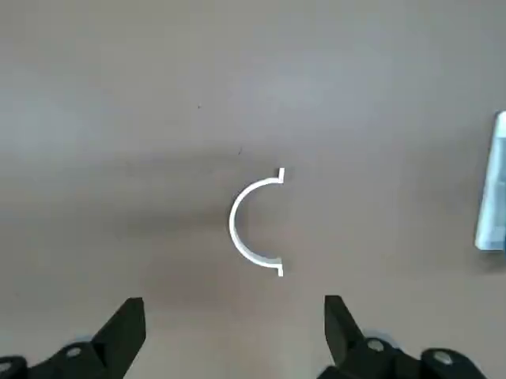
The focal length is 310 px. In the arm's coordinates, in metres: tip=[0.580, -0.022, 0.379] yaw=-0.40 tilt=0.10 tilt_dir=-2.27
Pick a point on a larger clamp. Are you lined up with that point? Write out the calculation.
Larger clamp: pixel (233, 223)
Going straight down, the gripper lands at: (255, 177)
Error right in the picture ≈ -0.040 m
Error up in the picture ≈ -0.082 m
Picture right, in the arm's axes = (cos(yaw), sin(yaw)) = (cos(-0.40), sin(-0.40)) = (0.921, -0.389)
Picture up, in the arm's axes = (-sin(yaw), cos(yaw)) = (0.389, 0.921)
Move = error right × picture right + error up × picture up = -0.040 × (0.921, -0.389) + (-0.082) × (0.389, 0.921) = (-0.069, -0.060) m
Target = tip + move = (0.580, -0.022) + (-0.069, -0.060) = (0.511, -0.082) m
Length of the move = √((-0.069)² + (-0.060)²) = 0.091 m
Lined up (within 0.02 m)? 0.091 ≥ 0.02, so no
